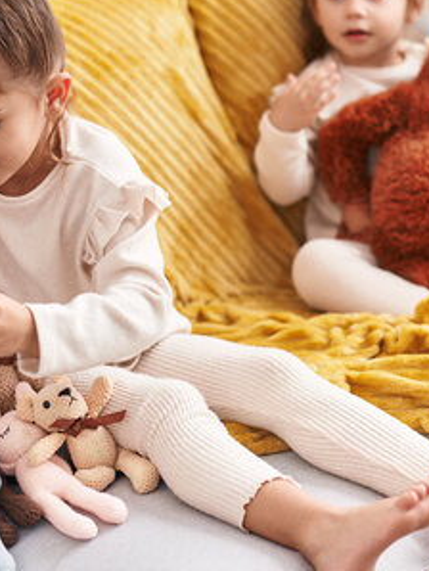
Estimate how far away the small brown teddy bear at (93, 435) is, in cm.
113.3
